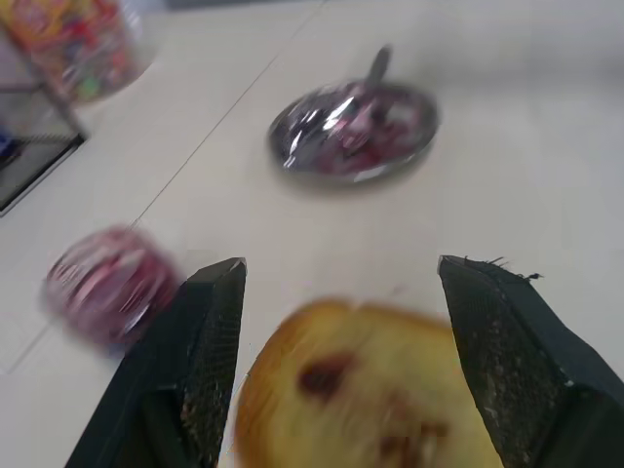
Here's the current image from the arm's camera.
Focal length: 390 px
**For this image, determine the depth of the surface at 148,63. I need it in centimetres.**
~55.0 cm

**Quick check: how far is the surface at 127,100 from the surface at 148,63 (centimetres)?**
~9.8 cm

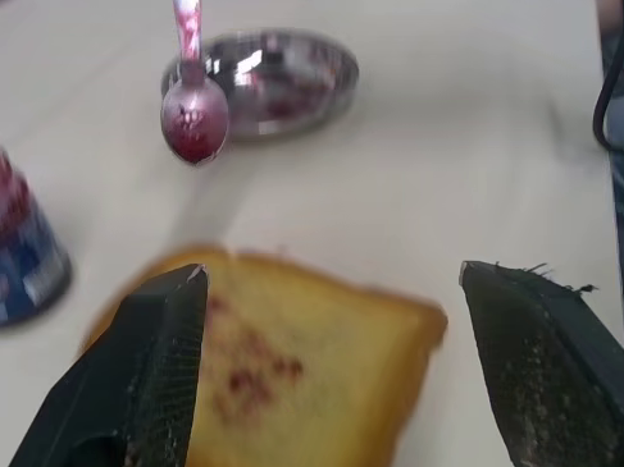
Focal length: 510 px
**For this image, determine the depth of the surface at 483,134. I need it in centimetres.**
~33.2 cm

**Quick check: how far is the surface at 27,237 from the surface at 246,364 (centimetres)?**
~11.2 cm

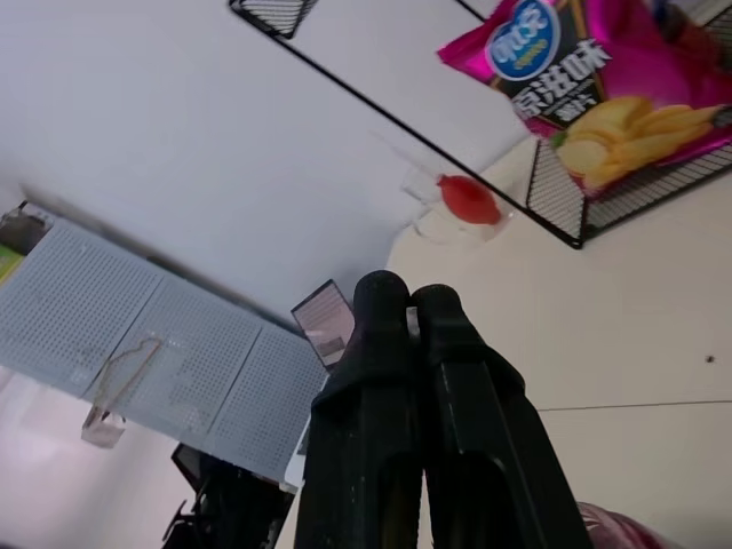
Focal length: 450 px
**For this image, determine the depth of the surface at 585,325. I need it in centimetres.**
~33.9 cm

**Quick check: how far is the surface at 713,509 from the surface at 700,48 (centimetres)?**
~31.3 cm

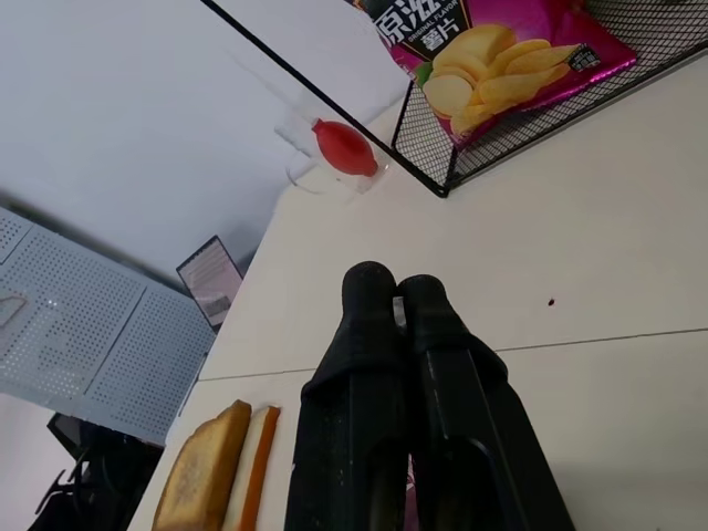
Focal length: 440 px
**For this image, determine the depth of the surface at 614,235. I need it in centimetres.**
~21.8 cm

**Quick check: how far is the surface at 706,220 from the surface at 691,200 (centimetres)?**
~1.4 cm

